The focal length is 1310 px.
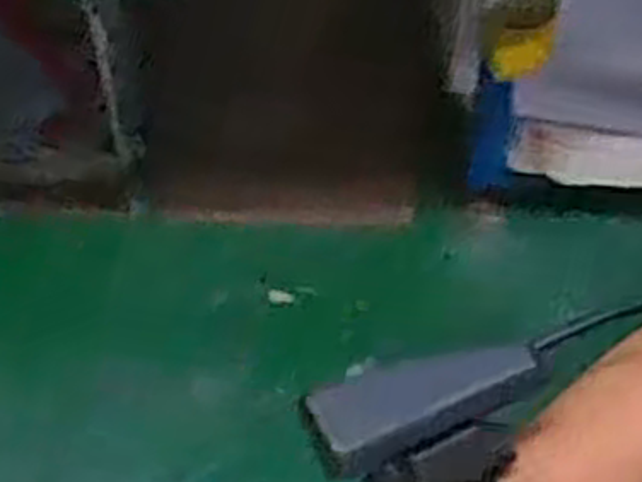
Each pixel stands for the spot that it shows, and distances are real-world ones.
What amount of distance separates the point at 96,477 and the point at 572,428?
4.392 feet

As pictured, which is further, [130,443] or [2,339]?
[2,339]

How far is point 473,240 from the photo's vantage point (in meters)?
1.848

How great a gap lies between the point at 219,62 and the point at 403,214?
13.22 inches

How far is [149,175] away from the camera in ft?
5.962

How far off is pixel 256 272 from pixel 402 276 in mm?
205

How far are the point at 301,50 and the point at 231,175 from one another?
21.7 centimetres

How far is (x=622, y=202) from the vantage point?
71.78 inches

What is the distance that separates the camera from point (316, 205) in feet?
6.096

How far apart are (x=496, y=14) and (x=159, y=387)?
0.642 m

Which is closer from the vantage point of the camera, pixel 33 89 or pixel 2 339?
pixel 33 89

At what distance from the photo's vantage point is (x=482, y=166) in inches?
70.98

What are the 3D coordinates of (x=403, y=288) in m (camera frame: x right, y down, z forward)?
(0.117, 0.067, 1.850)

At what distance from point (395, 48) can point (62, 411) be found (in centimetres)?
63.9

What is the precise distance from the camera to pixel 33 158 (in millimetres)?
1790

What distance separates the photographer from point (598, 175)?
1.812m

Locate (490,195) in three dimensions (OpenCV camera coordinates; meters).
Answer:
(0.239, -0.063, 1.834)

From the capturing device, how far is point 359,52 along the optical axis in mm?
1716

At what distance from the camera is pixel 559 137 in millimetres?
1788

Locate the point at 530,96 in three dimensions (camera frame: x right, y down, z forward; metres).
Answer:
(0.280, -0.193, 1.752)
